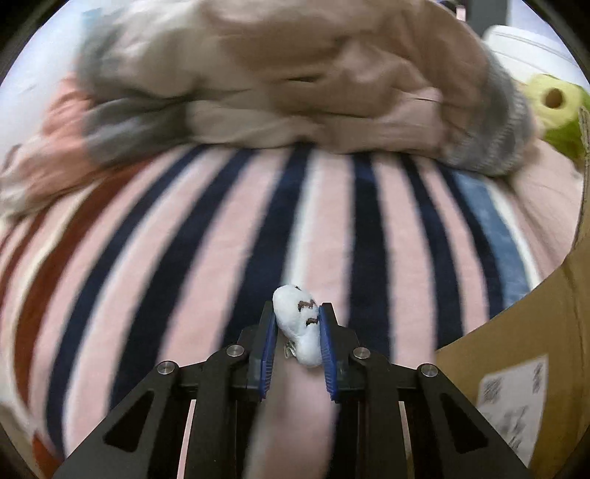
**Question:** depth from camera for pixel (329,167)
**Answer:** 23.1 cm

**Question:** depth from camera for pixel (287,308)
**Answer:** 10.9 cm

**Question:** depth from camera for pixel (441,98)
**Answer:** 21.3 cm

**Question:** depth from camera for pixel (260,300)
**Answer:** 14.0 cm

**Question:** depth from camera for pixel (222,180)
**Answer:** 21.1 cm

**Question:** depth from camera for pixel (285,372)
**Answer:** 11.4 cm

